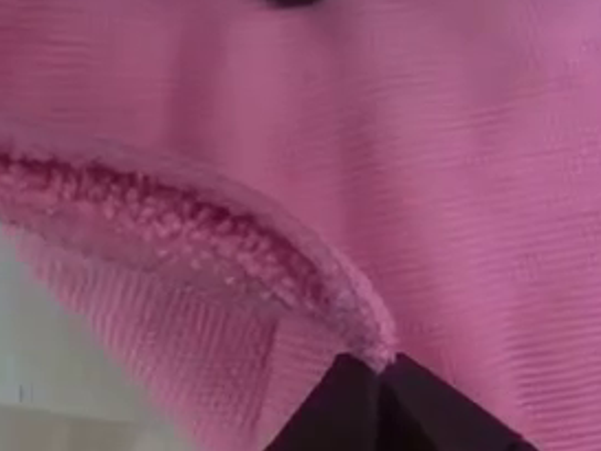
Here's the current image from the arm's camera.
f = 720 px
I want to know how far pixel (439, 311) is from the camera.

around 0.138 m

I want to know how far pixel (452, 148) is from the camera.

around 0.142 m

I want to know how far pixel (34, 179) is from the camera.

around 0.125 m

